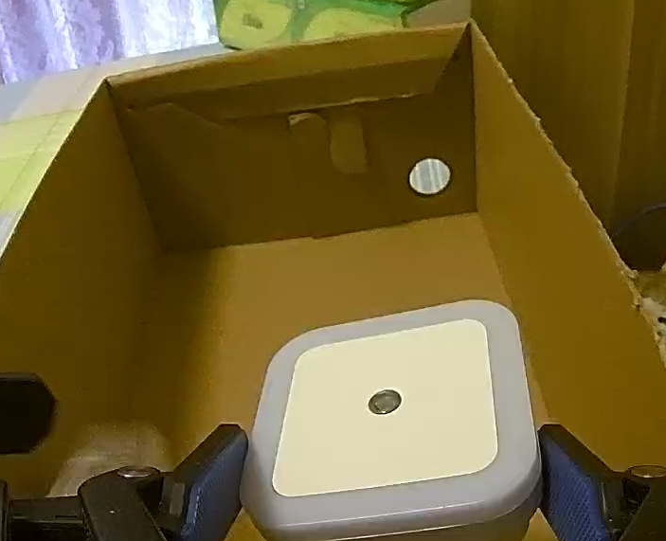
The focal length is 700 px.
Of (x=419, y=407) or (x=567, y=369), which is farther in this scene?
(x=567, y=369)

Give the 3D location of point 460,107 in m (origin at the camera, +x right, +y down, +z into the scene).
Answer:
(0.073, -0.094, 0.399)

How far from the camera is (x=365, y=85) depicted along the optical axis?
0.386 meters

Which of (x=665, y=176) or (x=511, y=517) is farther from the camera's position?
(x=665, y=176)

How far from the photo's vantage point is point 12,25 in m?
1.484

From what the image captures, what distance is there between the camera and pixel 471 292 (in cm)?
39.5

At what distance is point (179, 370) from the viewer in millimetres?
378

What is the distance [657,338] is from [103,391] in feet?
0.817

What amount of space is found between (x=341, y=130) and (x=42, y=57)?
141.3cm

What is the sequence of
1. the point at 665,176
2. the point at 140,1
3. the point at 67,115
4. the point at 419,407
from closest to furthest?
the point at 419,407 < the point at 67,115 < the point at 665,176 < the point at 140,1

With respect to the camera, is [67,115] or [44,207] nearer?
[44,207]

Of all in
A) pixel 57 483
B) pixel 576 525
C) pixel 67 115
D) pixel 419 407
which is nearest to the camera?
pixel 576 525

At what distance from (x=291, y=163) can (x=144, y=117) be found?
0.091 meters

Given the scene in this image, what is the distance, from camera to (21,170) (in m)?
0.588

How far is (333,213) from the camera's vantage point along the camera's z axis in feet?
1.442

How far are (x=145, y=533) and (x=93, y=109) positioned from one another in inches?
12.61

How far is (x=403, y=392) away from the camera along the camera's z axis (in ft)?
0.461

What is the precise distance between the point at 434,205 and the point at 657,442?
11.02 inches

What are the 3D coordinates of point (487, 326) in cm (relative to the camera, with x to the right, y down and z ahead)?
(3.2, 1.2, 14.6)

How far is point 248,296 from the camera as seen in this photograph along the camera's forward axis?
0.416 m

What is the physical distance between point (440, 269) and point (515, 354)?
0.903 feet

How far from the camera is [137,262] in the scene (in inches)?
15.85

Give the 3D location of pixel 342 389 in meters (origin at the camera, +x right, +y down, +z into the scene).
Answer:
(0.002, 0.025, 0.146)
